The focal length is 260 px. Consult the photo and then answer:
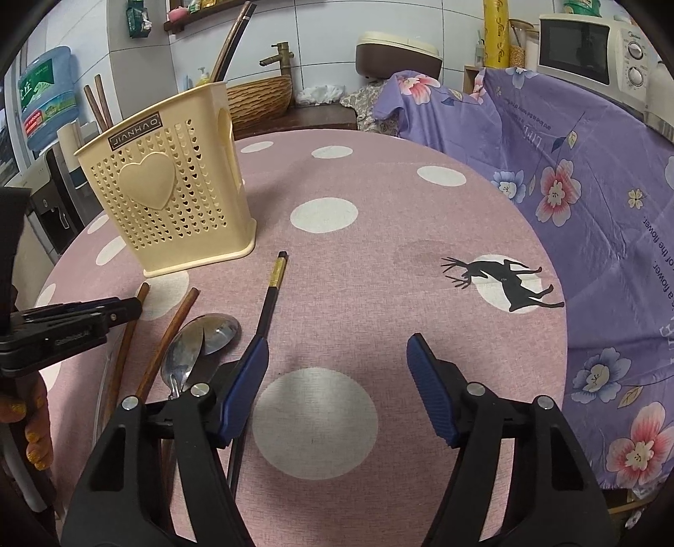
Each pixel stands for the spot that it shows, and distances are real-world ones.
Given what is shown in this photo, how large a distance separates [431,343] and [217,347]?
13.6 cm

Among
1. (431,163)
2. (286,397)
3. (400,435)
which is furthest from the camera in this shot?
(431,163)

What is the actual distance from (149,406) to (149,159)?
17.2cm

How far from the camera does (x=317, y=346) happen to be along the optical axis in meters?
0.160

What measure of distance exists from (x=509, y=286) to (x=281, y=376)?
0.186 m

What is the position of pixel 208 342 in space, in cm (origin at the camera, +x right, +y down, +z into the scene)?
(-8.3, 4.5, 14.6)

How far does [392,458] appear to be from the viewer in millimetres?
107

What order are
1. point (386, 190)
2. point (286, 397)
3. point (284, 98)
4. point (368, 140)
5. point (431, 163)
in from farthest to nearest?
1. point (284, 98)
2. point (368, 140)
3. point (431, 163)
4. point (386, 190)
5. point (286, 397)

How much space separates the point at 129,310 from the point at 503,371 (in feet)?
0.895

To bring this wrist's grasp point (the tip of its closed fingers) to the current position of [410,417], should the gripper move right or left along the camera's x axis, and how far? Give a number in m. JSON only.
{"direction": "right", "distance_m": 0.039}

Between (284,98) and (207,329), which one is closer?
(207,329)

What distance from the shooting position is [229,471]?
101 mm

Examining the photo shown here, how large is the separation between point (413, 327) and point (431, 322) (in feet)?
0.044

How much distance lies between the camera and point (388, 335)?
16.2 cm

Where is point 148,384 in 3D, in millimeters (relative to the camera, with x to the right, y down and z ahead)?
(-136, 81, 136)

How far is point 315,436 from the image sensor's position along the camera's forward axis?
0.391 ft

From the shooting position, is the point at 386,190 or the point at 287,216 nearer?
the point at 287,216

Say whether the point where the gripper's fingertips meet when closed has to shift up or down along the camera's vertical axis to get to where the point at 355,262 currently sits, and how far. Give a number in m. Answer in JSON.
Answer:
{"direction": "up", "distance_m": 0.044}

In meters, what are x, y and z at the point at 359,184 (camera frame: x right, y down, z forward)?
(0.027, -0.108, 0.312)

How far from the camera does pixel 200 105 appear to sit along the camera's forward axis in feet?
0.424

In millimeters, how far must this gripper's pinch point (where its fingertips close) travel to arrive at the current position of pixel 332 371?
30

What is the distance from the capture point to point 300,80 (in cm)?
84.1

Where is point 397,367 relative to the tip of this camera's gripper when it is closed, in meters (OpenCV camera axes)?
(0.035, 0.021, 0.017)

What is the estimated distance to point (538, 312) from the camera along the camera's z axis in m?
0.157

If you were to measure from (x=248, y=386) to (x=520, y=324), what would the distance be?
18.1cm

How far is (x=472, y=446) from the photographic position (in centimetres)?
4.8

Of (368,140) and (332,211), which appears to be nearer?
(332,211)
